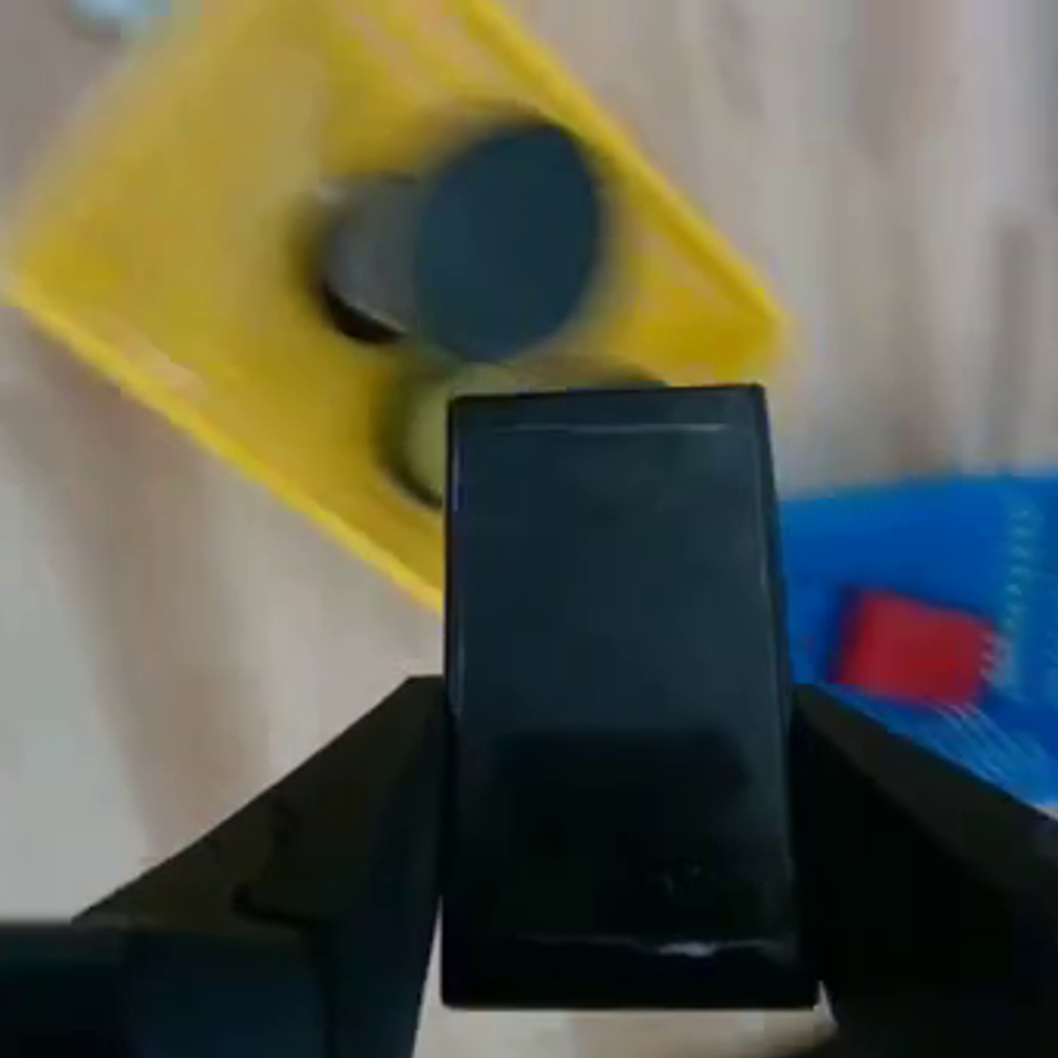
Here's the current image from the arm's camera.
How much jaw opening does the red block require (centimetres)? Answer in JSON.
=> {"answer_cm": 3.5}
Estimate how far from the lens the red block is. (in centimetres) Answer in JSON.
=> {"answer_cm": 34.8}
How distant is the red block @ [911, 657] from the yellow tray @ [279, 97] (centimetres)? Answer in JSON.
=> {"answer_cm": 26.5}
